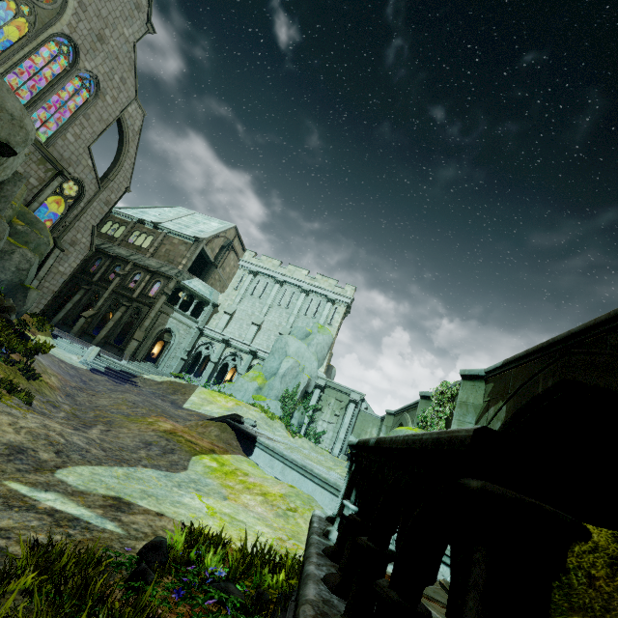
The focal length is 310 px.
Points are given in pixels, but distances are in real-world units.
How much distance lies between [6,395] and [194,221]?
34905mm

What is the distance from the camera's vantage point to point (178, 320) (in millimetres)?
31719

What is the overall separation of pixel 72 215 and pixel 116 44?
1361 cm

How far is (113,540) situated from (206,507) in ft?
8.48

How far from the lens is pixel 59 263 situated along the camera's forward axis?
25484 millimetres

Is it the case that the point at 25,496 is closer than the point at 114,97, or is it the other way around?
the point at 25,496

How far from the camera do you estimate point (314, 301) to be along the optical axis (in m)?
34.3

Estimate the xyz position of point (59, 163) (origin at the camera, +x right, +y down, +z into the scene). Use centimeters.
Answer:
(-1824, -1062, 2258)

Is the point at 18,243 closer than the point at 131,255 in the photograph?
Yes

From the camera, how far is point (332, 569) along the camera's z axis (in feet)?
7.32

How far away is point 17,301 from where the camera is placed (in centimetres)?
1900

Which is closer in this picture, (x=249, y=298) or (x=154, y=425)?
(x=154, y=425)

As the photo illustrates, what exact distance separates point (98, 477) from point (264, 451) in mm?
6608

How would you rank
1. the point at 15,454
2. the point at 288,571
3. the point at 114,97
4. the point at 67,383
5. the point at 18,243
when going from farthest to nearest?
1. the point at 114,97
2. the point at 18,243
3. the point at 67,383
4. the point at 15,454
5. the point at 288,571

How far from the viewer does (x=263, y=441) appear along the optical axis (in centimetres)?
1152

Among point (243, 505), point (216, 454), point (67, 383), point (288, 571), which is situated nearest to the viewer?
point (288, 571)

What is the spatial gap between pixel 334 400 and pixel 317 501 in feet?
69.3

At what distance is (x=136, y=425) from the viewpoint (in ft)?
36.0

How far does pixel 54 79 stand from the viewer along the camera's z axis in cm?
2109

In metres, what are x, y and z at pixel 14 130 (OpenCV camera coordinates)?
(-8.24, -4.98, 8.63)

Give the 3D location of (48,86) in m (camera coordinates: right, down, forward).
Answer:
(-17.59, -15.05, 20.89)

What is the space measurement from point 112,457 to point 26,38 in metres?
26.7

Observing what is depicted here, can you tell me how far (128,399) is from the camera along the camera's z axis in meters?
15.0
